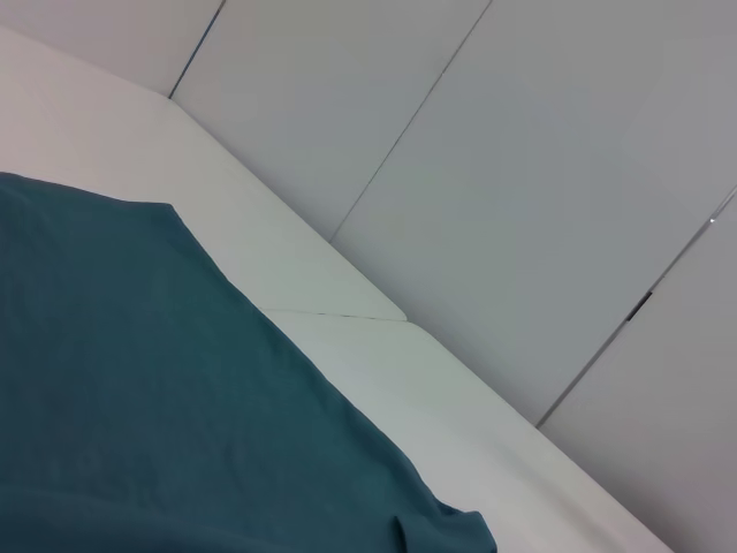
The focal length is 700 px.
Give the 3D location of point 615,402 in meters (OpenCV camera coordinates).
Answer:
(0.292, 0.139, 0.811)

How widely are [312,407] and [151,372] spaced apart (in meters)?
0.131

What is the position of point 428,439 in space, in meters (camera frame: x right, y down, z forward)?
(0.058, 0.136, 0.601)

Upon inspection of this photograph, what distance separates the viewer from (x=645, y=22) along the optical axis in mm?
821

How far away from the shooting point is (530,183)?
2.885 feet

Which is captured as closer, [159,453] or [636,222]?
[159,453]

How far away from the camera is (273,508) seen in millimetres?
381

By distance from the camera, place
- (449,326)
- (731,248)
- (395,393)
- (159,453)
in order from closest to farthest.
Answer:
(159,453), (395,393), (731,248), (449,326)

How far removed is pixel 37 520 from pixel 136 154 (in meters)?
0.581

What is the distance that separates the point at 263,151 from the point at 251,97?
8.9cm

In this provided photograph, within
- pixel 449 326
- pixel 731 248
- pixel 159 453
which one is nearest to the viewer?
pixel 159 453

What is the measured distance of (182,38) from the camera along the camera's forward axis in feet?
3.634

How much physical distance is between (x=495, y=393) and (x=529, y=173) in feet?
0.909

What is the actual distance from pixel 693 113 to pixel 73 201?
65.2cm

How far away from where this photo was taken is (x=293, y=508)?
0.392 metres

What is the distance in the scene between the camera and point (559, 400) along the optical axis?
2.757 ft

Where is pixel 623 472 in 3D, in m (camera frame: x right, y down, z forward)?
(0.297, 0.217, 0.801)

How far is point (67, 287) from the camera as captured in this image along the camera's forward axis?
45.3 centimetres

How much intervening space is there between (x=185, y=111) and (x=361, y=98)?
317 millimetres

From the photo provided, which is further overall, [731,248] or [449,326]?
[449,326]

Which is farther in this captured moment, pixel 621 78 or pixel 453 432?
pixel 621 78

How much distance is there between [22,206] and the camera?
0.507m

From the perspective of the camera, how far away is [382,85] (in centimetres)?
99.4
